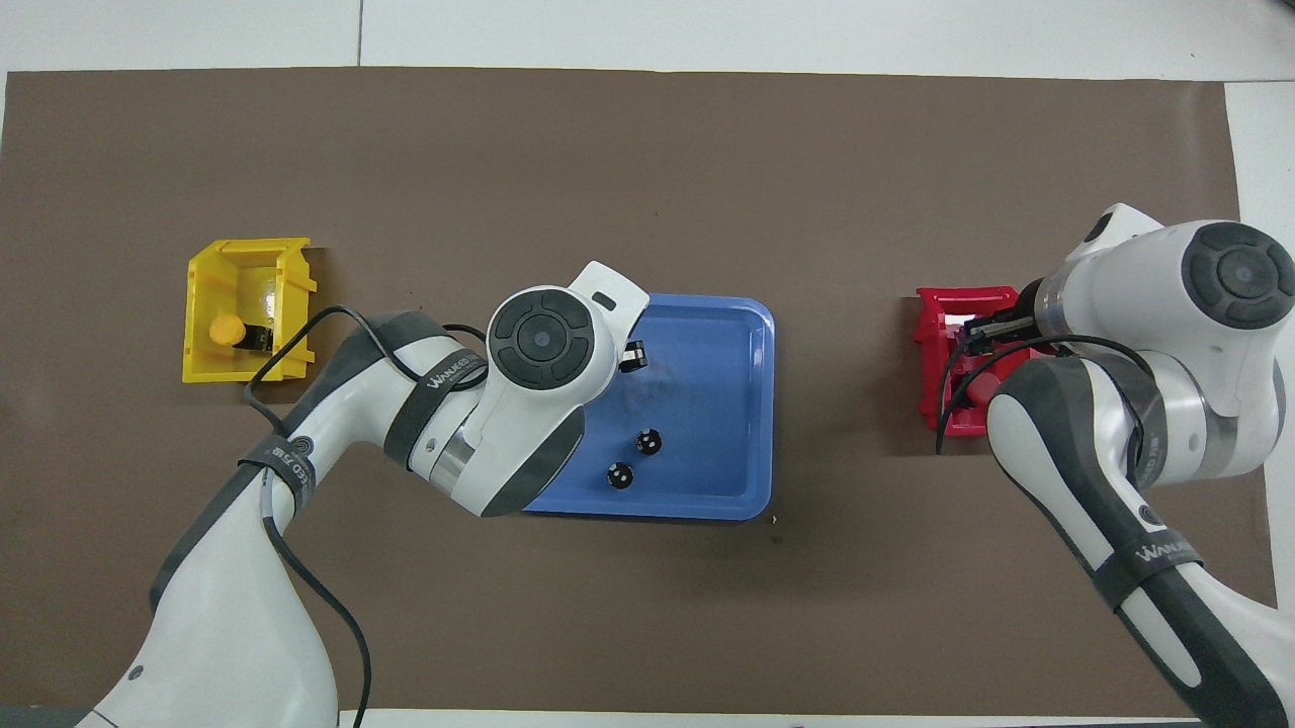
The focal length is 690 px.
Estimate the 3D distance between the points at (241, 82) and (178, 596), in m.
0.78
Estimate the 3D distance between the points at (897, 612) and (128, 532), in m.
0.93
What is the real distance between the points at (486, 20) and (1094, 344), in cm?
80.4
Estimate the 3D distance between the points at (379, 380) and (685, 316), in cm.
44.7
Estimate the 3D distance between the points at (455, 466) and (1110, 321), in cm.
47.3
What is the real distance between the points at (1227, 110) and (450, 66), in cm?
100.4
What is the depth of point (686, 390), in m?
0.85
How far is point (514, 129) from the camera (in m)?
0.89
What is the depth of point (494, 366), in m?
0.45
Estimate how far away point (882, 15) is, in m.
0.91
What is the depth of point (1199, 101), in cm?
88.9
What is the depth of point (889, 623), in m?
0.82
